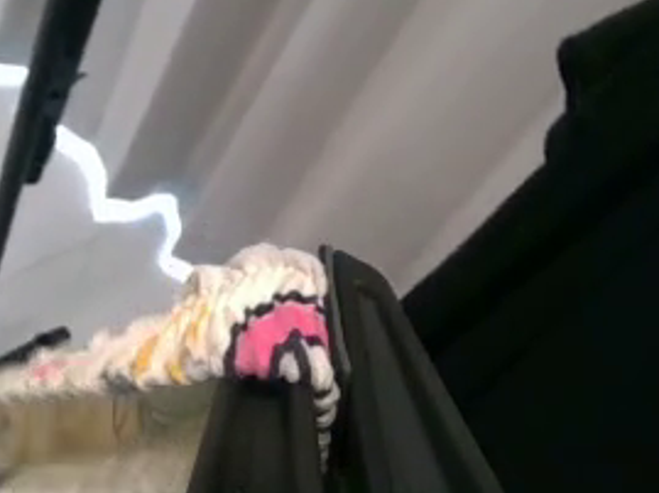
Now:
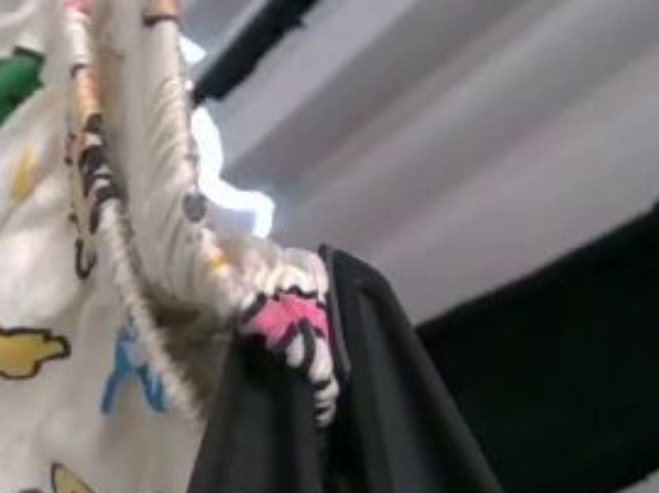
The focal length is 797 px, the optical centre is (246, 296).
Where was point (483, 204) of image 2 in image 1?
[367, 150]
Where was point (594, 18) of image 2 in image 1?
out of view
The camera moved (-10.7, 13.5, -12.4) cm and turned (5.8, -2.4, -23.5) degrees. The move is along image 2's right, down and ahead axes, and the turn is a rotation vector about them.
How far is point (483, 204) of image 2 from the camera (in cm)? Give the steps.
In image 1: (367, 150)
Lens distortion: small
Without the rotation = (367, 150) rotated by (-5.8, 2.4, 23.5) degrees = (431, 296)
Parallax in y = 296 − 204 = 92 px
Pixels from centre = 296 − 296 = 0 px
Depth = (focal length × move down − pixels from centre × move ahead) ÷ parallax = (797 × 13.5 − 0 × (-12.4)) ÷ 92 = (10759.5 − 0) ÷ 92 = 10759.5 ÷ 92 = 117.0 cm
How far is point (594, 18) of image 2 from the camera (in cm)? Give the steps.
In image 1: out of view, so can't triangulate
Estimated depth ≈ 105.4 cm
